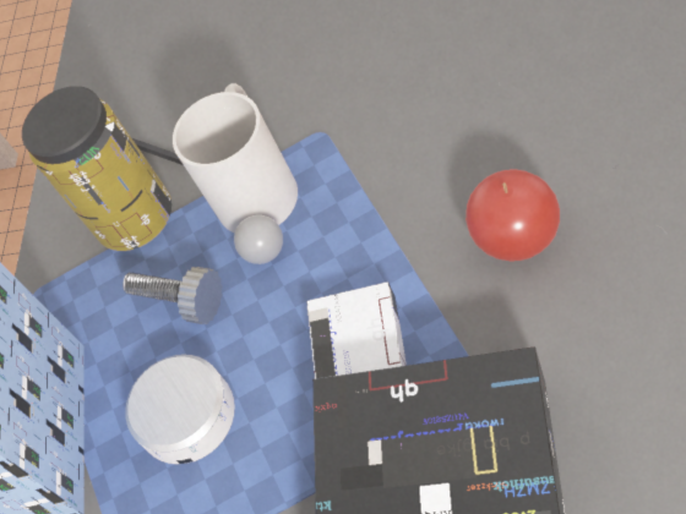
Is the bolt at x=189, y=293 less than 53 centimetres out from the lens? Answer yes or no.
No
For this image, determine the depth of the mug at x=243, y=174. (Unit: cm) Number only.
92.1
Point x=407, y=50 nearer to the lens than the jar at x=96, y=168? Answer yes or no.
No
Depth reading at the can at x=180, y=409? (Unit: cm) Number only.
87.6
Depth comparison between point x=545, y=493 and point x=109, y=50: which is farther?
point x=109, y=50
